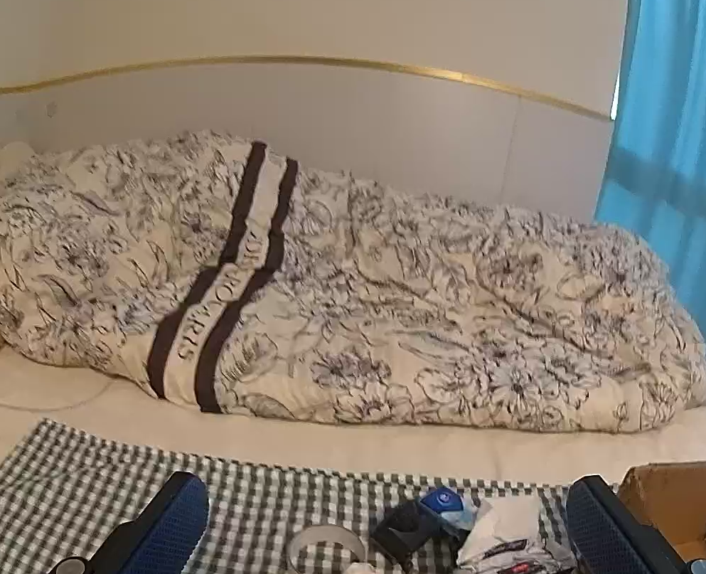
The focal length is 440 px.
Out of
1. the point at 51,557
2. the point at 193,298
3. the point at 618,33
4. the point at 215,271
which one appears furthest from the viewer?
the point at 618,33

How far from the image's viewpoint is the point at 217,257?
844 millimetres

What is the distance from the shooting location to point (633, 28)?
42.83 inches

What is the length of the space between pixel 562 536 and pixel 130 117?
1566mm

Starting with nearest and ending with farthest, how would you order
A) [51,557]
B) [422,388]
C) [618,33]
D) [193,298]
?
[51,557], [422,388], [193,298], [618,33]

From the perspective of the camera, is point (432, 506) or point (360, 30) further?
point (360, 30)

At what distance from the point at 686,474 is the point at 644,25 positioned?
1503 mm

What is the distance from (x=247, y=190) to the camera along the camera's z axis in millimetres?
910

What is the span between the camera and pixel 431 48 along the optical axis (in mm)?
1158

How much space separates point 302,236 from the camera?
97.6 centimetres

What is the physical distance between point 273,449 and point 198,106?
1.115 meters

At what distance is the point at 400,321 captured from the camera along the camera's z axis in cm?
76.3

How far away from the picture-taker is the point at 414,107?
4.007 ft

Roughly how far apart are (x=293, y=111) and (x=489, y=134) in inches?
23.11

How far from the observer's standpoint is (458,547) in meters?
0.415

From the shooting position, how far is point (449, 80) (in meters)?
1.185

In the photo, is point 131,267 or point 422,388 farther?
point 131,267

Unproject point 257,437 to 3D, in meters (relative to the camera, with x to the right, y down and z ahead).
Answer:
(-0.136, 0.207, 0.578)

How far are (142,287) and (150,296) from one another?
5.6cm

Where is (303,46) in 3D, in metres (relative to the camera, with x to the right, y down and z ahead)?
(-0.159, -0.732, 1.180)

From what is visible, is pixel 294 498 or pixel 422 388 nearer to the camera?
pixel 294 498

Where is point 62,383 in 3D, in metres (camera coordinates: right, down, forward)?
(-0.513, 0.147, 0.634)

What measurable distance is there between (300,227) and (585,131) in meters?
0.951
